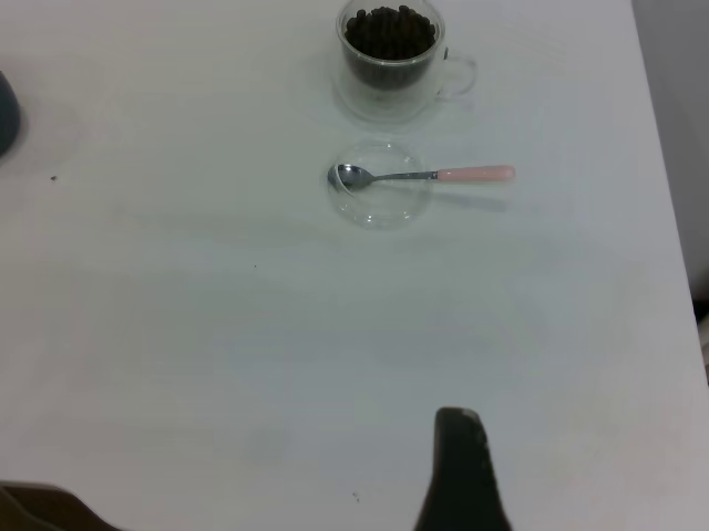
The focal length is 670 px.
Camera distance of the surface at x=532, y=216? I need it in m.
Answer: 0.547 metres
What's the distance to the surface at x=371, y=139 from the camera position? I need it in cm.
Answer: 57.6 centimetres
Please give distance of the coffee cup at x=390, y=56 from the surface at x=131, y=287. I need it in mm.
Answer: 272 millimetres
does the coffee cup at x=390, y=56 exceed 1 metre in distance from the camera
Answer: No
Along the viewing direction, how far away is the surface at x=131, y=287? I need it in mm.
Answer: 501 millimetres
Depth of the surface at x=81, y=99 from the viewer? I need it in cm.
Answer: 58.1 centimetres
